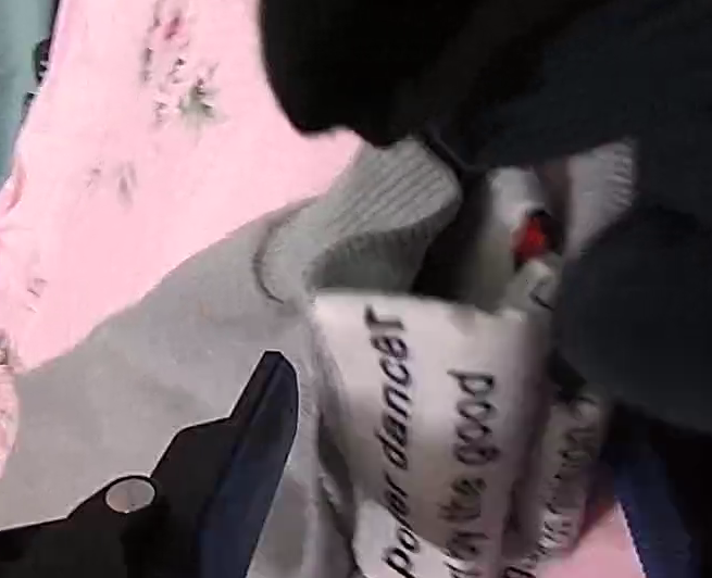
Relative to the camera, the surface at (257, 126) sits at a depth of 28.4 cm.
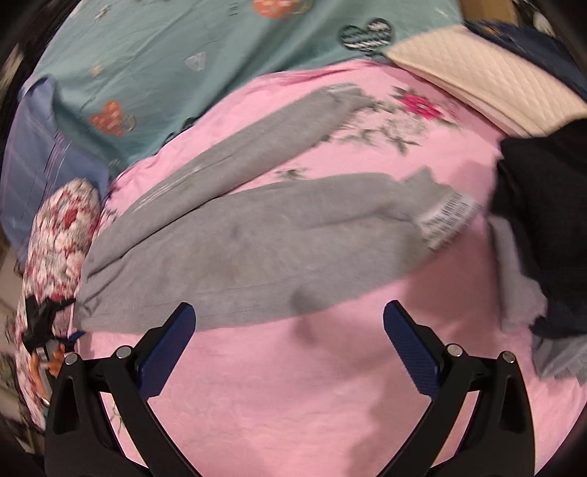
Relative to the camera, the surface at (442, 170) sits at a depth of 21.8 cm.
